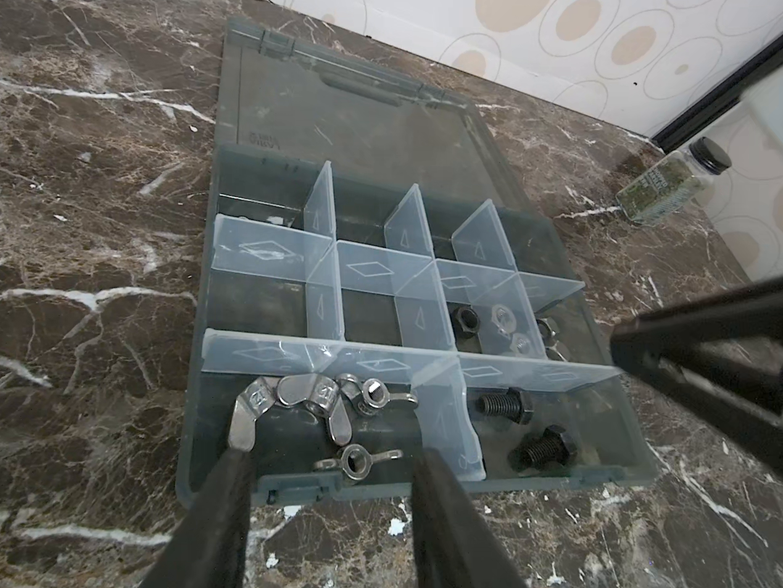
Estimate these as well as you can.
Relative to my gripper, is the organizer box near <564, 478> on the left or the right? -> right
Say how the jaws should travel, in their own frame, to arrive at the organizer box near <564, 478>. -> 13.7 cm to the right; 13.5 cm down; 9.3 cm forward
